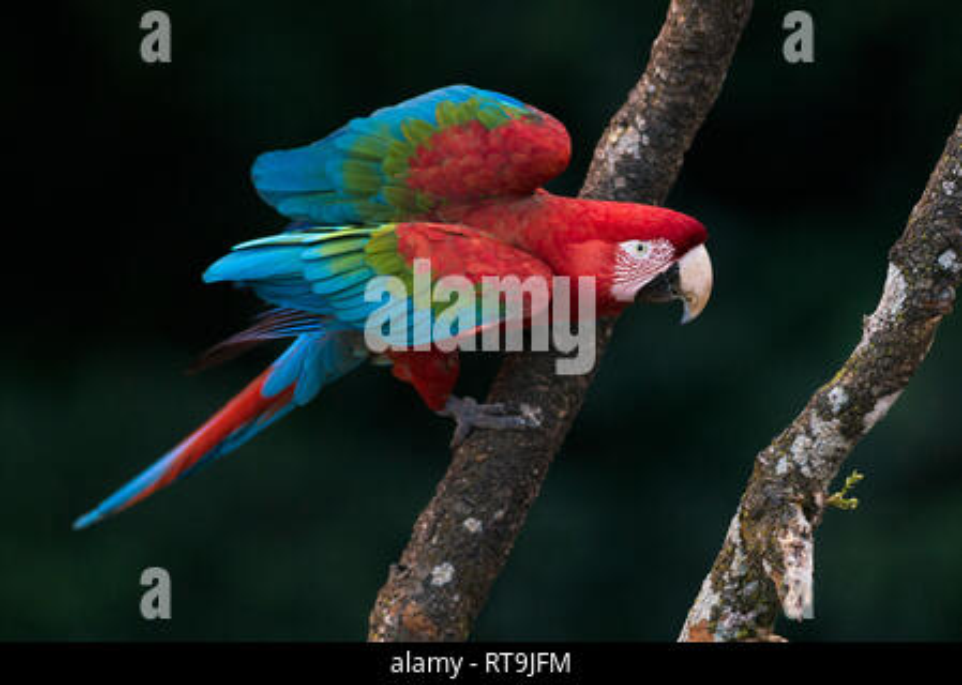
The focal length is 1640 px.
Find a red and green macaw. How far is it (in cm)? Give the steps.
Pixel: (401, 219)
Opposite edges: (76, 523), (684, 215)
Apparent span = sqrt((684 - 76)**2 + (523 - 215)**2) = 682 px
Real span ~ 72.0 cm
Depth = focal length * real span / apparent span = 1640 * 72.0 / 682 = 173.1 cm
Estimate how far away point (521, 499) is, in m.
1.673
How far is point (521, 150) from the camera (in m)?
1.739
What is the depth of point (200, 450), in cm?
174.8
